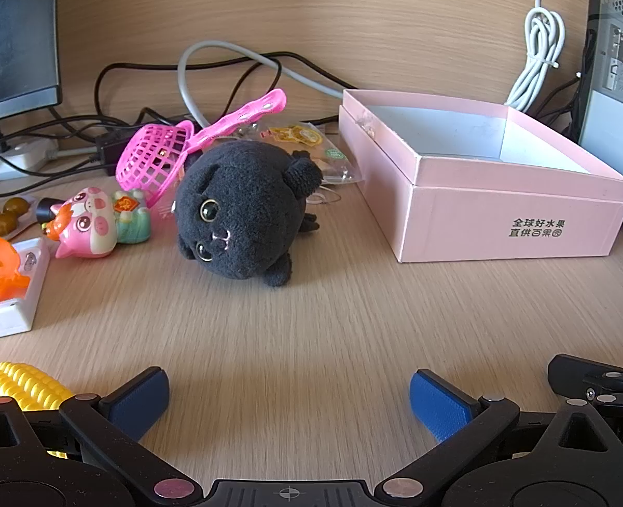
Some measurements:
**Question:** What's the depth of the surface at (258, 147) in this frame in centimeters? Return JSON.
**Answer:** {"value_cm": 18}

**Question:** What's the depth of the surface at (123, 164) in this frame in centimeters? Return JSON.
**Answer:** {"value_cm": 24}

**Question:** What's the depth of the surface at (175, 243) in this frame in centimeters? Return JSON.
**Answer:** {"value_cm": 23}

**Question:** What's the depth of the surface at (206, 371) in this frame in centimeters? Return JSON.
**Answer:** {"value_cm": 15}

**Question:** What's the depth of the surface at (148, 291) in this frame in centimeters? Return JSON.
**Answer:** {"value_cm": 19}

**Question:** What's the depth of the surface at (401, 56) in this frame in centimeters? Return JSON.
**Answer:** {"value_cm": 38}

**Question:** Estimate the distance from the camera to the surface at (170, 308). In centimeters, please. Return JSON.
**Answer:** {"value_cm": 18}

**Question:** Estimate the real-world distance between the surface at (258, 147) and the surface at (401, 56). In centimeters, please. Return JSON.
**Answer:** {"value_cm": 29}

